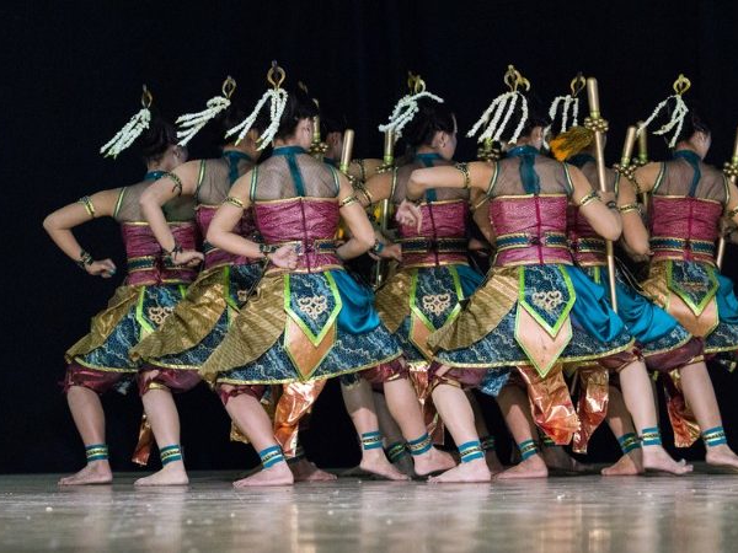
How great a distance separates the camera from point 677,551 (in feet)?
17.0

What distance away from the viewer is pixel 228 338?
9.78 metres

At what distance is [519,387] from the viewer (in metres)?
10.6

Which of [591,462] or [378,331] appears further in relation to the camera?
[591,462]

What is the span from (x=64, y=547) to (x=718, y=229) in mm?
5752

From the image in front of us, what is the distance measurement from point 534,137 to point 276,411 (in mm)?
1298

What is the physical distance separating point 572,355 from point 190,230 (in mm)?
1788

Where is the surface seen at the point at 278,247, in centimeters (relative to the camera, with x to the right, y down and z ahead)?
(-28, -9, 976)

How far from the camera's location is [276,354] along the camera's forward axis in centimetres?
959

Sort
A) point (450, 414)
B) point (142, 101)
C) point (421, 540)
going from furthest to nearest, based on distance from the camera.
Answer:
1. point (142, 101)
2. point (450, 414)
3. point (421, 540)

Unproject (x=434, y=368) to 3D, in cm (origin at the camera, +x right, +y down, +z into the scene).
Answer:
(21, 29, 979)

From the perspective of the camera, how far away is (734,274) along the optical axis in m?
13.2

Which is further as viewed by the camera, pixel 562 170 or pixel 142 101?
pixel 142 101

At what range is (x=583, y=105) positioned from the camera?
510 inches

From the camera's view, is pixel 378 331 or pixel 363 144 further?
pixel 363 144

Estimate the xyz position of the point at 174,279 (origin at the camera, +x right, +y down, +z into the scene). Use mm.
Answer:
(-681, 11, 10970)

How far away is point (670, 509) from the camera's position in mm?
6725

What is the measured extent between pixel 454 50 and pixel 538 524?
718cm

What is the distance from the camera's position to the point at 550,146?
11.2 meters

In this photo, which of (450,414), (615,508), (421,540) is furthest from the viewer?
(450,414)

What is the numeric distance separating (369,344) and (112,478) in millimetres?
1959

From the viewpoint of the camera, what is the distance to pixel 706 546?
529 centimetres

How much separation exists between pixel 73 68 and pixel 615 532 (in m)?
7.20
